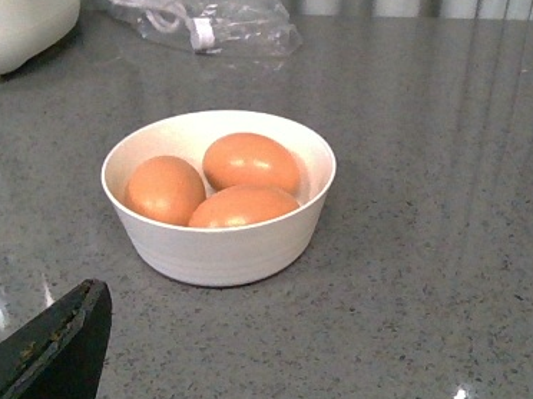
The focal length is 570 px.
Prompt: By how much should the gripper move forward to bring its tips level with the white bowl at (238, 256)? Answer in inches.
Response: 5.1 inches

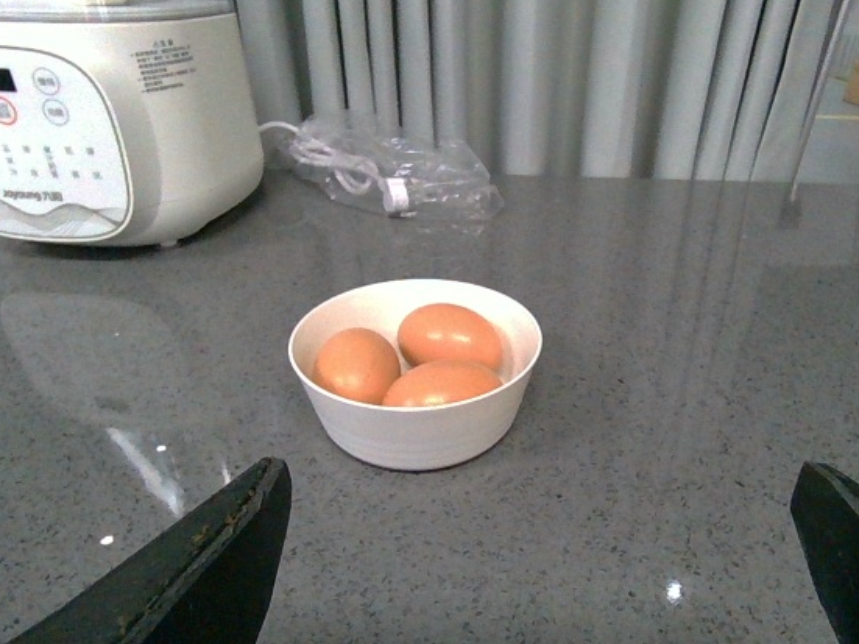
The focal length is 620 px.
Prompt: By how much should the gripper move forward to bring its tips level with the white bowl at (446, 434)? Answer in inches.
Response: 5.2 inches

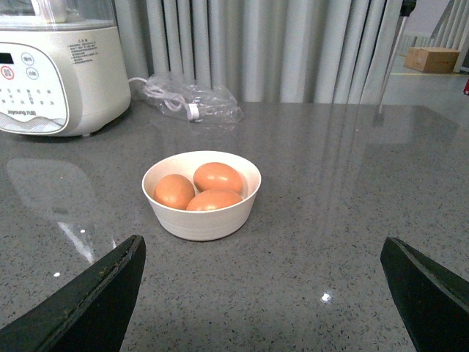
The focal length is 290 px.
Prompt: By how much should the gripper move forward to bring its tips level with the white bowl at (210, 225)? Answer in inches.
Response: 5.2 inches

